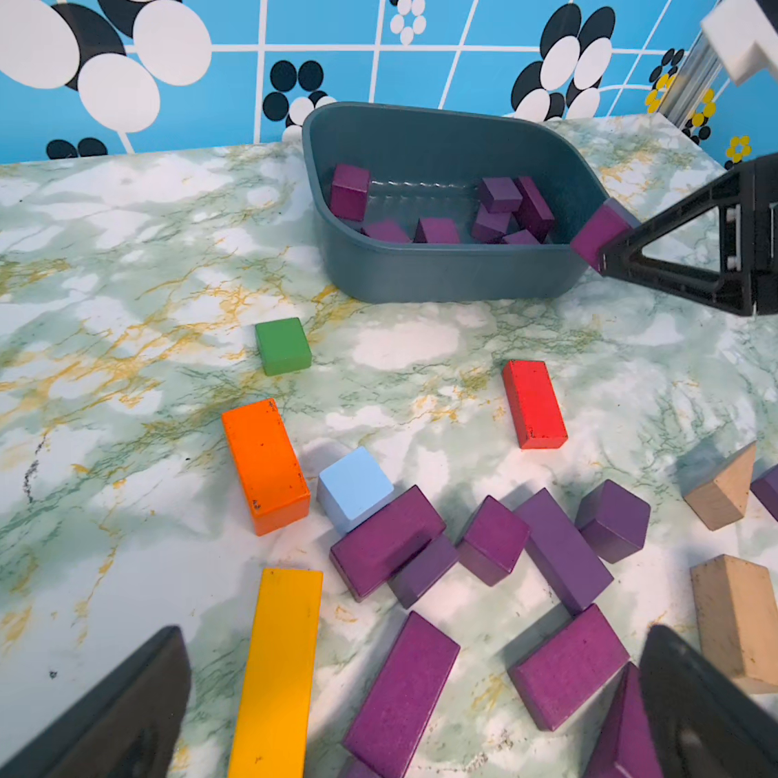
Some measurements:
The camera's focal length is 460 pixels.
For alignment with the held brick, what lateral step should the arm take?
Right 0.111m
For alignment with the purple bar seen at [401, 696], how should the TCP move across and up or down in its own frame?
Left 0.002m, down 0.125m
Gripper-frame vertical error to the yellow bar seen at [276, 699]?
Down 0.115m
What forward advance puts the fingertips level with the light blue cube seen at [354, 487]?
About 0.133m
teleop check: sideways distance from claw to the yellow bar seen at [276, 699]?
Left 0.056m
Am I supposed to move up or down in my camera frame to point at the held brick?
Up
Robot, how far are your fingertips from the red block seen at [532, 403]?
About 0.244m
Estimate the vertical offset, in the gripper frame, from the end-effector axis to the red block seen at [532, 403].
Down 0.065m
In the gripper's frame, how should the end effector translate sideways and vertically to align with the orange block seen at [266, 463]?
Left 0.071m, down 0.053m
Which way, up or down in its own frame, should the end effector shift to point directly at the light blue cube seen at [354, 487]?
Down
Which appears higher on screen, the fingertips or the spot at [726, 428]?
The spot at [726, 428]
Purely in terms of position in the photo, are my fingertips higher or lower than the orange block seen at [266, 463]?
Lower
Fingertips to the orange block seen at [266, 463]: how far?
About 0.161m
